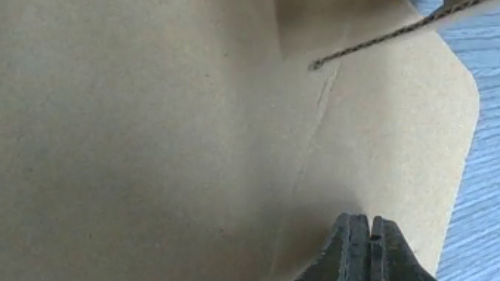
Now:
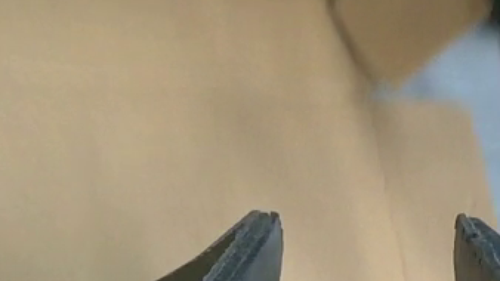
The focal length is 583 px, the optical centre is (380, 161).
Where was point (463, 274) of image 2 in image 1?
on the gripper
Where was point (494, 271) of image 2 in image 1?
on the gripper
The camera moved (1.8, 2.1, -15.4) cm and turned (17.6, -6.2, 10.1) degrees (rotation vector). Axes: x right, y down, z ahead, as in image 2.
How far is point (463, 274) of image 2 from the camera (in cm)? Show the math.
Same point in image 1: it moves with the camera, so can't triangulate
Estimated depth ≈ 14.2 cm
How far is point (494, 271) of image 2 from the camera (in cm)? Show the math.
Same point in image 1: it moves with the camera, so can't triangulate
Estimated depth ≈ 10.7 cm
